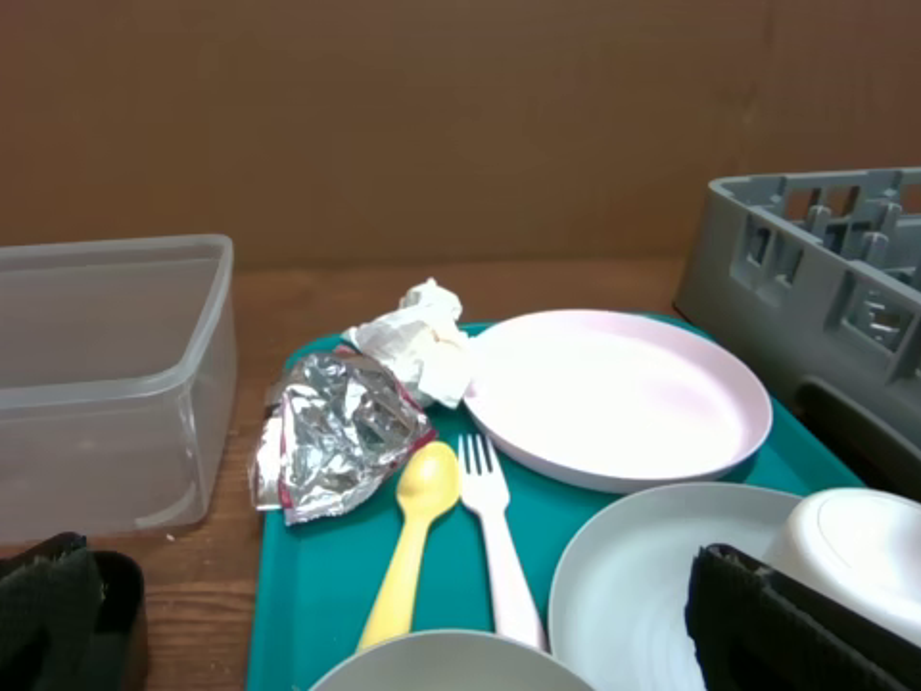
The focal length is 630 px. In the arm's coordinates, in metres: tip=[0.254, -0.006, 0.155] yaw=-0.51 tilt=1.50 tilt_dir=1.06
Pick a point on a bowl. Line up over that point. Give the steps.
Bowl: at (459, 661)
Spot straight below the gripper: below the image
Error right in the image ≈ 0.020 m
Error up in the image ≈ 0.065 m
Image right, in the arm's axes = (cos(yaw), sin(yaw)) = (cos(-0.51), sin(-0.51)) = (0.873, -0.488)
Image up, in the arm's axes = (-sin(yaw), cos(yaw)) = (0.488, 0.873)
Move = error right * image right + error up * image up = 0.020 * (0.873, -0.488) + 0.065 * (0.488, 0.873) = (0.049, 0.047) m
New position = tip + move = (0.254, -0.006) + (0.049, 0.047) = (0.303, 0.041) m
Length of the move = sqrt(0.049^2 + 0.047^2) = 0.068 m
Already lined up (within 0.02 m)? 0.068 >= 0.02, so no
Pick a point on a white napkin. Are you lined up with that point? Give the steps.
White napkin: at (417, 342)
Spot straight below the gripper: below the image
Error right in the image ≈ 0.011 m
Error up in the image ≈ 0.263 m
Image right, in the arm's axes = (cos(yaw), sin(yaw)) = (cos(-0.51), sin(-0.51)) = (0.873, -0.488)
Image up, in the arm's axes = (-sin(yaw), cos(yaw)) = (0.488, 0.873)
Move = error right * image right + error up * image up = 0.011 * (0.873, -0.488) + 0.263 * (0.488, 0.873) = (0.138, 0.224) m
New position = tip + move = (0.254, -0.006) + (0.138, 0.224) = (0.392, 0.218) m
Length of the move = sqrt(0.138^2 + 0.224^2) = 0.263 m
Lined up (within 0.02 m)? 0.263 >= 0.02, so no
